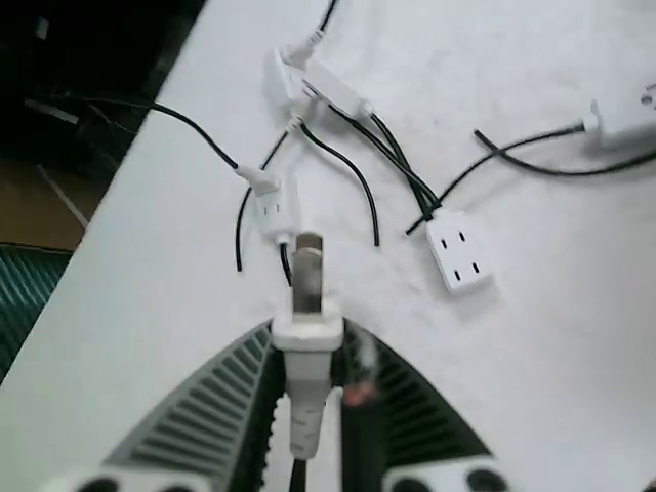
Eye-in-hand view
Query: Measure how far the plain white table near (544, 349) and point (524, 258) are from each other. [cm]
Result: 5.6 cm.
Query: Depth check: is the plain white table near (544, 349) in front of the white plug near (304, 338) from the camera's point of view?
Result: No.
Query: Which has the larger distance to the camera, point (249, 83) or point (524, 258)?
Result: Point (249, 83).
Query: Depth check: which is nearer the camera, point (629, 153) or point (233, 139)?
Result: Point (629, 153).
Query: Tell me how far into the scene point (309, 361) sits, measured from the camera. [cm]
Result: 11.5 cm.
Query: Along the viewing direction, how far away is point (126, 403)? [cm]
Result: 45.2 cm.
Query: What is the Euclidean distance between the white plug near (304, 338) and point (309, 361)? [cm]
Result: 0.7 cm.
